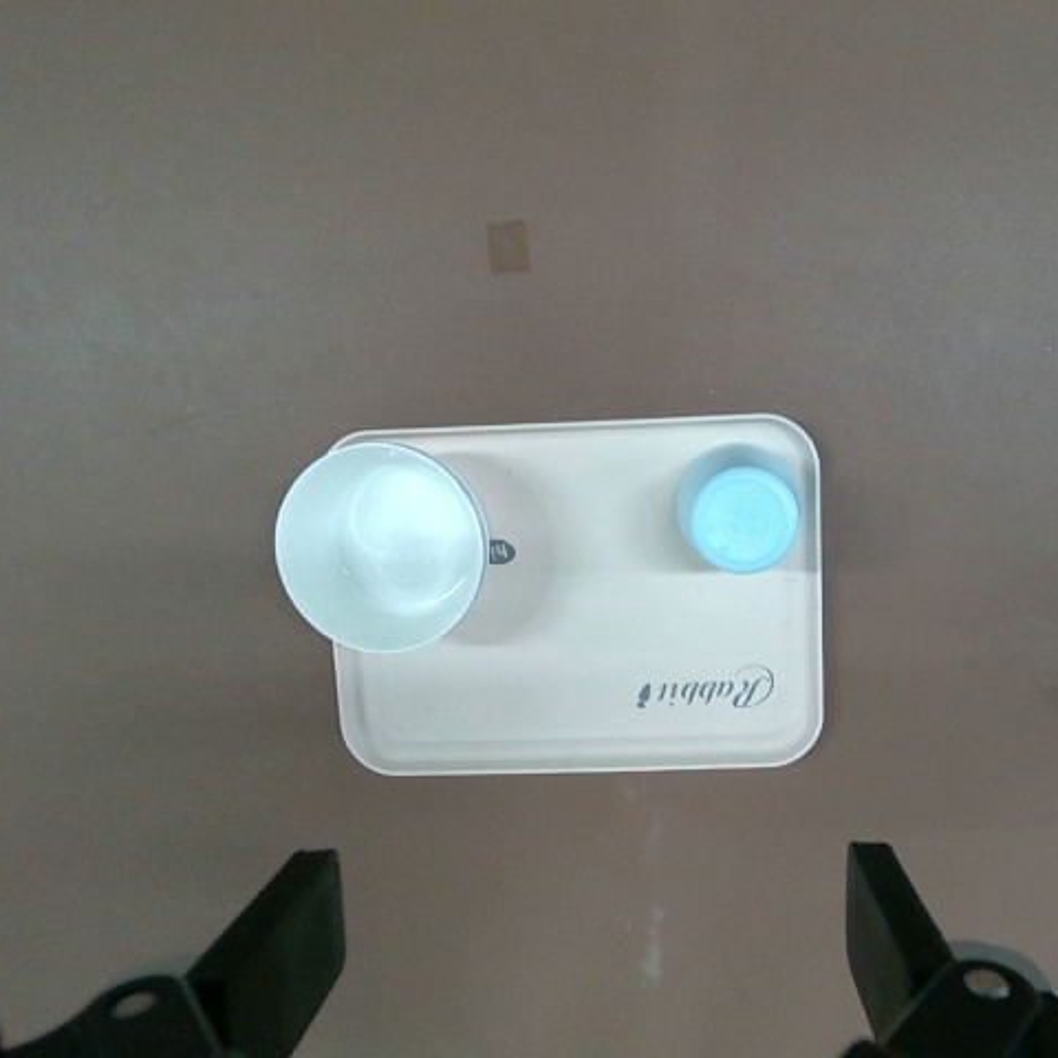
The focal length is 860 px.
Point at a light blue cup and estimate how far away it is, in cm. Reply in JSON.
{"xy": [737, 497], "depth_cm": 44.0}
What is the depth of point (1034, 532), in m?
0.523
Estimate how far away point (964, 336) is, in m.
0.509
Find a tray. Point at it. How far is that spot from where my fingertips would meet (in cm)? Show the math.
Where the fingertips would meet: at (599, 861), depth ≈ 16.4 cm
Tray: at (605, 651), depth ≈ 54.2 cm
Forward = object depth − fingertip depth = 54.2 − 16.4 = 37.8 cm
Right of the fingertips ≈ -2.0 cm
Down from the fingertips ≈ 0.9 cm
Total distance = √(forward² + right² + down²) = √(37.8² + (-2.0)² + 0.9²) = 37.9 cm
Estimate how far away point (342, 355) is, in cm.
52.5
